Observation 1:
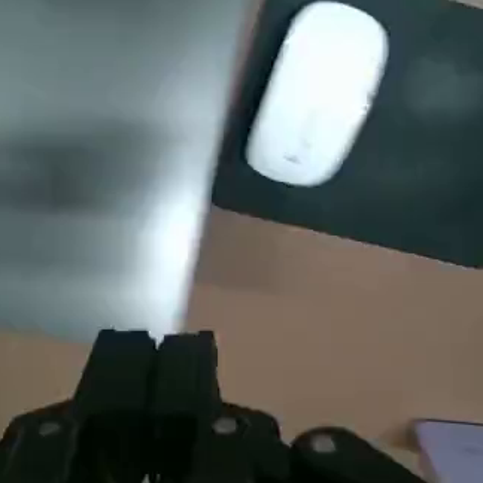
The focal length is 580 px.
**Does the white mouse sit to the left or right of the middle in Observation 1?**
Right.

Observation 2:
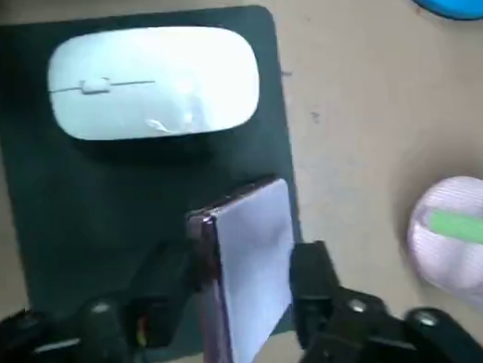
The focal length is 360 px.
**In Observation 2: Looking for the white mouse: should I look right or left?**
Left.

